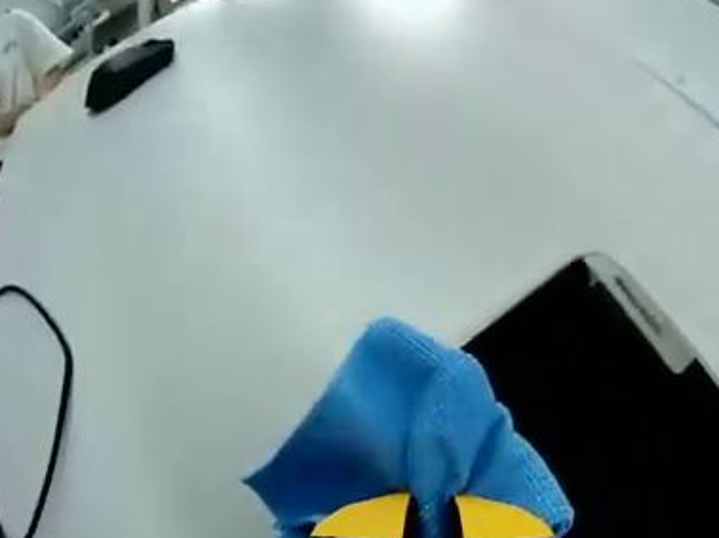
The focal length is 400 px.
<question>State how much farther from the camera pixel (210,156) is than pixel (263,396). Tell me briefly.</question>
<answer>Around 8.1 cm deeper.</answer>
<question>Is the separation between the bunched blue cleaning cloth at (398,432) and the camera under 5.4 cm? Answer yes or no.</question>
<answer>No</answer>
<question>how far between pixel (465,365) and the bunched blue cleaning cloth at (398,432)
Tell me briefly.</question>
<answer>Close to 2.8 cm.</answer>
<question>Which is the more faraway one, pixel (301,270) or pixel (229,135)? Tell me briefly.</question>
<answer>Pixel (229,135) is farther.</answer>
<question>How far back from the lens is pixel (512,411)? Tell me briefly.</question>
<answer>12.9 cm or so.</answer>
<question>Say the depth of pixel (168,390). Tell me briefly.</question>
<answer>Around 15.5 cm.</answer>
